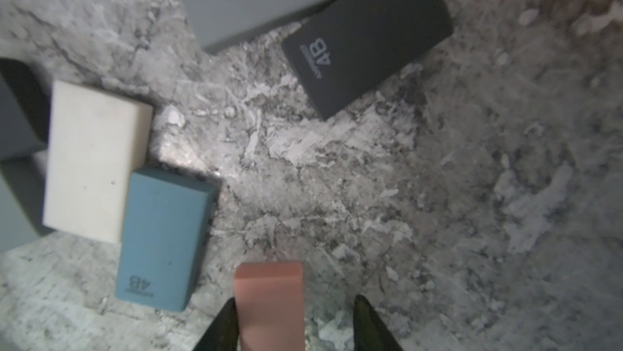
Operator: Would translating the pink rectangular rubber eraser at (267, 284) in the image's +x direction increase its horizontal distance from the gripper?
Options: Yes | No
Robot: No
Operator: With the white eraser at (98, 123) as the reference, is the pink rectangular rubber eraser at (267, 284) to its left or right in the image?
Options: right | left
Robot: right
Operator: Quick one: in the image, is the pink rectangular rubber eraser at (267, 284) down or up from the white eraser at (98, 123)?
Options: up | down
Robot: down
